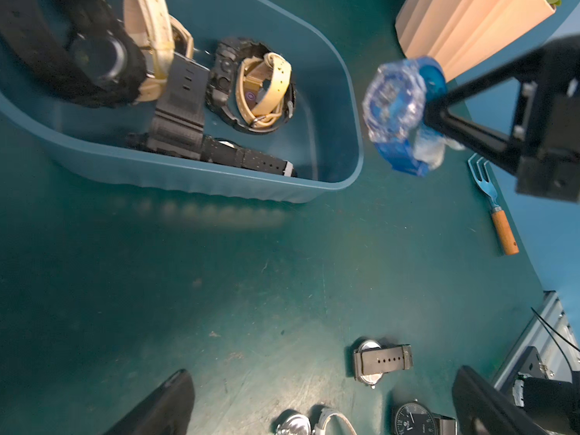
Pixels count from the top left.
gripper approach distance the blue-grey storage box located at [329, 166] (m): 0.21
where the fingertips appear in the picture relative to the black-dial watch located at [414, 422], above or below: above
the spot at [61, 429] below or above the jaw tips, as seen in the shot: below
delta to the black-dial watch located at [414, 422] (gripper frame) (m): 0.09 to the right, 0.19 down and 0.08 forward
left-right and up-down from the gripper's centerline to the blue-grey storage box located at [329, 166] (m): 0.01 to the right and 0.01 up
